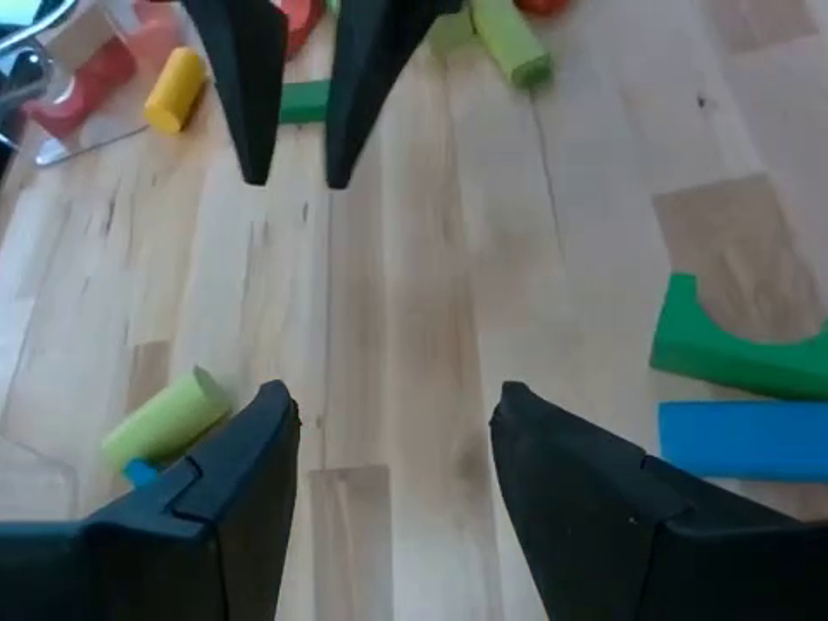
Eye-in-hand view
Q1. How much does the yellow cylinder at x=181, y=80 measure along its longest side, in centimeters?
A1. At its longest, the yellow cylinder at x=181, y=80 measures roughly 7 cm.

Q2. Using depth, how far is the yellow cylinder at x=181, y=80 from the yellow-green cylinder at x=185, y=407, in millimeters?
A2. Between the yellow cylinder at x=181, y=80 and the yellow-green cylinder at x=185, y=407, the distance is 269 mm.

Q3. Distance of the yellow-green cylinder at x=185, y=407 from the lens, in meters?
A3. The estimated depth of the yellow-green cylinder at x=185, y=407 from the camera is 0.28 m.

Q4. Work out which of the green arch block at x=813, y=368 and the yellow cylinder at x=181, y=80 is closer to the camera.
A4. In the comparison between the green arch block at x=813, y=368 and the yellow cylinder at x=181, y=80, the closer to the camera is the green arch block.

